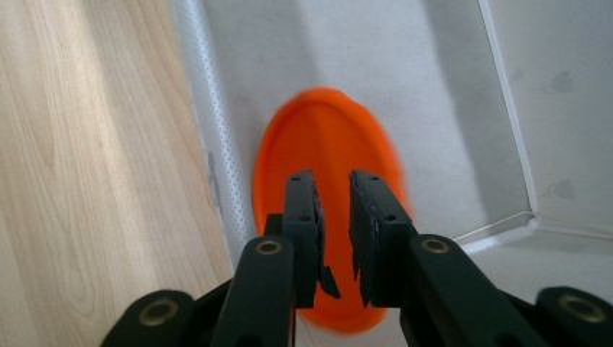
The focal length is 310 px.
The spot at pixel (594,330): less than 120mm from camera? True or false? true
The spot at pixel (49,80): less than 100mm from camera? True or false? false
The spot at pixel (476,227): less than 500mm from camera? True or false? true
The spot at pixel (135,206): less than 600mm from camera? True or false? true
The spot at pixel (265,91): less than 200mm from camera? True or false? false
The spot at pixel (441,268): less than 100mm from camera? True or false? true
